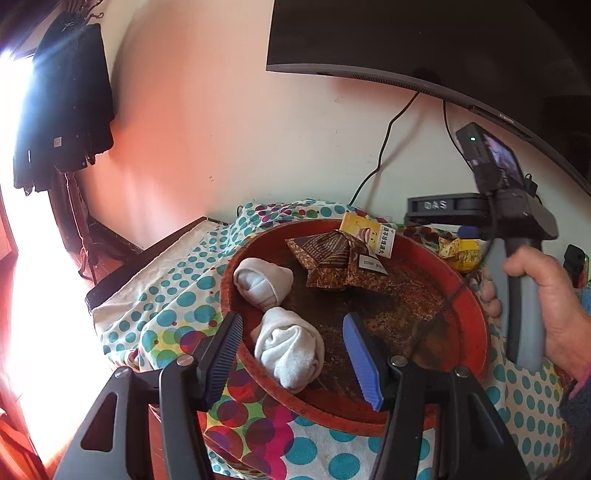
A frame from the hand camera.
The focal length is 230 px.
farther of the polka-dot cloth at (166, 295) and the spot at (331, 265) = The polka-dot cloth at (166, 295).
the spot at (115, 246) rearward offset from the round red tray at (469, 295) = 94.9 cm.
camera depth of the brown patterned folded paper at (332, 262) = 23.4 cm.
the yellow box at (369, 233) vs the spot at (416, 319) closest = The spot at (416, 319).
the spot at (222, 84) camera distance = 48.6 cm.
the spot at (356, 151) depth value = 45.6 cm.
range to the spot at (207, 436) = 12.4 cm.
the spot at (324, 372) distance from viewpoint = 18.5 cm.
